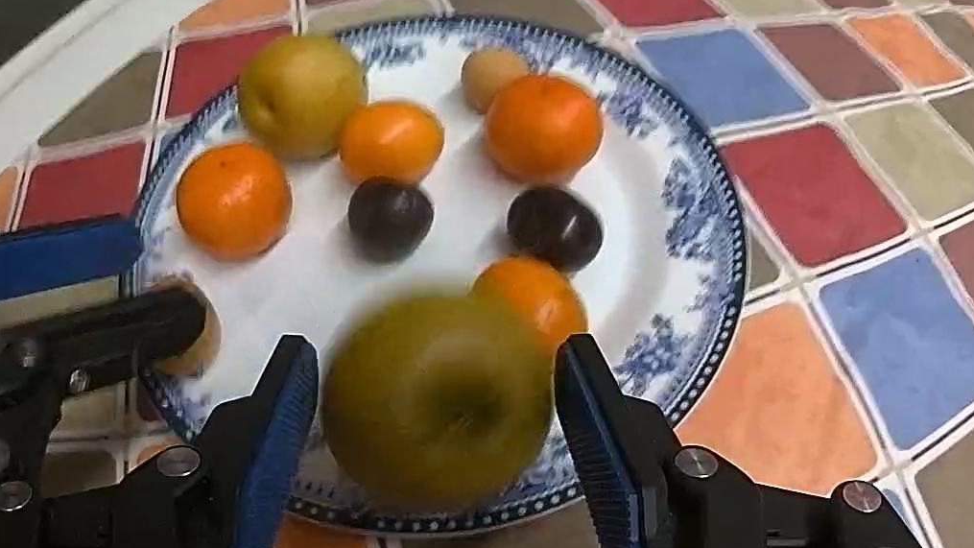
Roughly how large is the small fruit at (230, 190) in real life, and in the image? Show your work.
Actual span ≈ 3.8 cm
Edge pixels: (220, 146), (247, 257)
Span in pixels = √((247 - 220)² + (257 - 146)²) = 114 px
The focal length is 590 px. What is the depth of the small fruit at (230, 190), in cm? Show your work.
Depth = focal length · actual span / span in pixels = 590 · 3.8 / 114 = 19.7 cm
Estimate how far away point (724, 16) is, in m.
0.287
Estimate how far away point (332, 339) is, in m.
0.178
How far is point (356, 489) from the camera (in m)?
0.137
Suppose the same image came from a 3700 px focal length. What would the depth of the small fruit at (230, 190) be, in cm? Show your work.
Depth = focal length · actual span / span in pixels = 3700 · 3.8 / 114 = 123.3 cm
